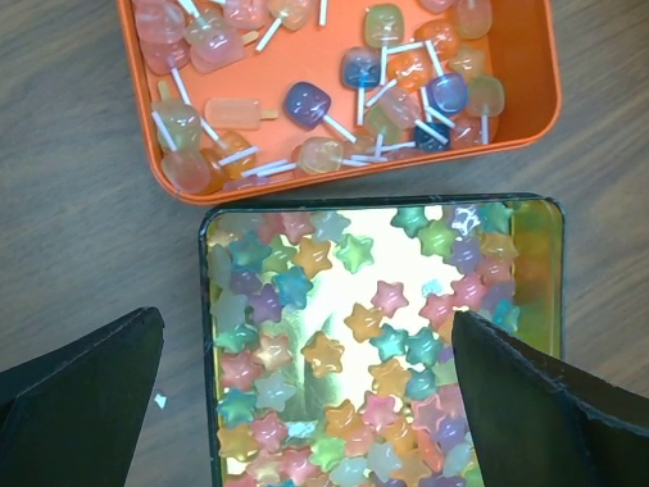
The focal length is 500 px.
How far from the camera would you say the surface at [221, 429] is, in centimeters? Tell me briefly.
Somewhere near 26 centimetres.
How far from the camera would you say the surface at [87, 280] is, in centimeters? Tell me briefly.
Somewhere near 25 centimetres.
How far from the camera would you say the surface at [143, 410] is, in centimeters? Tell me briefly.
Somewhere near 13 centimetres.
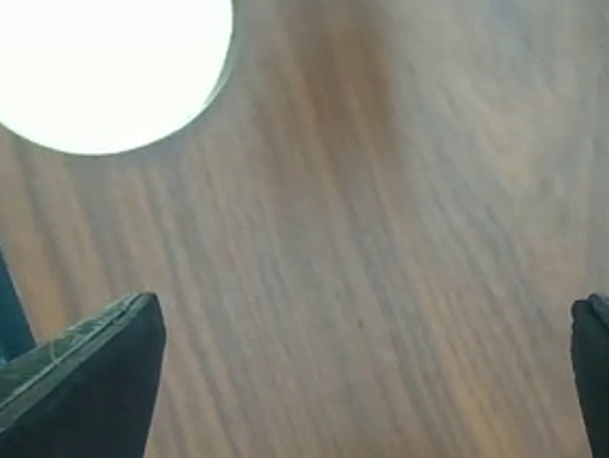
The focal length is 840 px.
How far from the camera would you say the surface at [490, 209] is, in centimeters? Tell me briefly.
Somewhere near 27 centimetres.
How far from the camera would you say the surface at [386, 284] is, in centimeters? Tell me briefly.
Somewhere near 28 centimetres.
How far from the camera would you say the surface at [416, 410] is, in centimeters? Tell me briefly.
Somewhere near 29 centimetres.
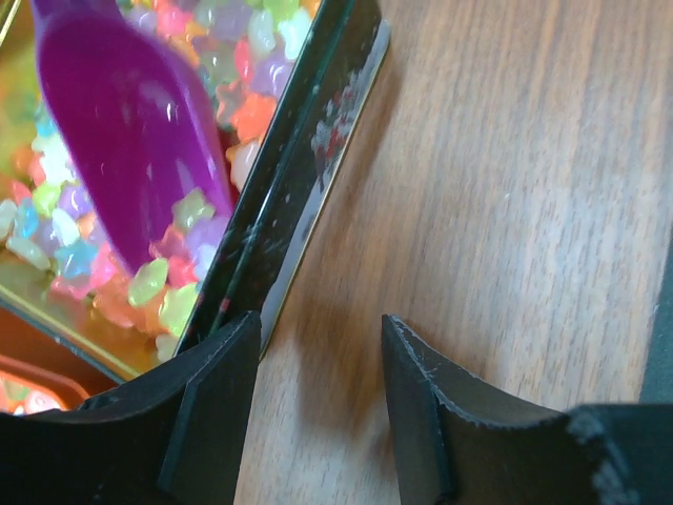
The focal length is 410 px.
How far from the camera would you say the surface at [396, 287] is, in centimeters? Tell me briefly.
Somewhere near 16 centimetres.
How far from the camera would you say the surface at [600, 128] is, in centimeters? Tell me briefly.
Somewhere near 15 centimetres.
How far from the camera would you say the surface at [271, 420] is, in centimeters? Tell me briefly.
Somewhere near 17 centimetres.
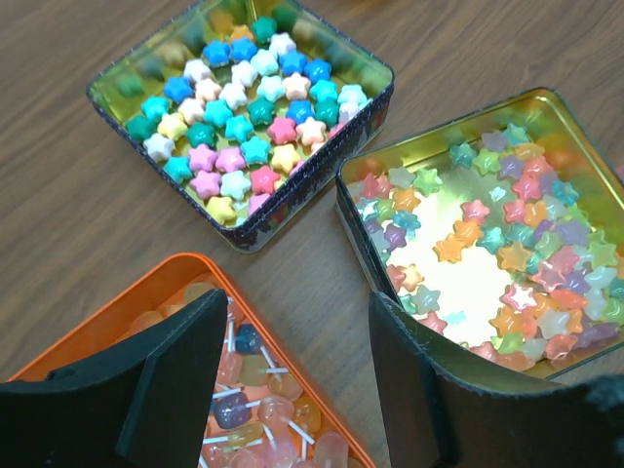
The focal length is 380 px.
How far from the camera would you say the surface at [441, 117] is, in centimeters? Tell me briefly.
Somewhere near 32 centimetres.
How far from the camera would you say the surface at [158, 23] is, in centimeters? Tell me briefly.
Somewhere near 37 centimetres.
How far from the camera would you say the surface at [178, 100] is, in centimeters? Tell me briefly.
Somewhere near 32 centimetres.
